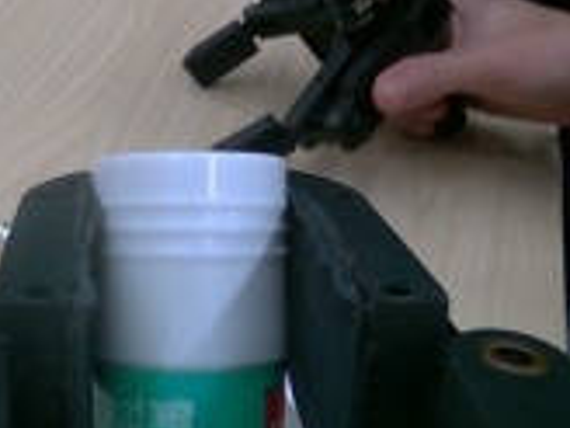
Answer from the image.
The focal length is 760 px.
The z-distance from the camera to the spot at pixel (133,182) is 9.3 cm.
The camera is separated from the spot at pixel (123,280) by 9.0 cm.
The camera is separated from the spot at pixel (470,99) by 42.5 cm.
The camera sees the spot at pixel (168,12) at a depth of 49.2 cm.
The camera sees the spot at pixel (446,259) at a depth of 38.7 cm.
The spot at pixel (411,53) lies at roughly 36.3 cm from the camera.
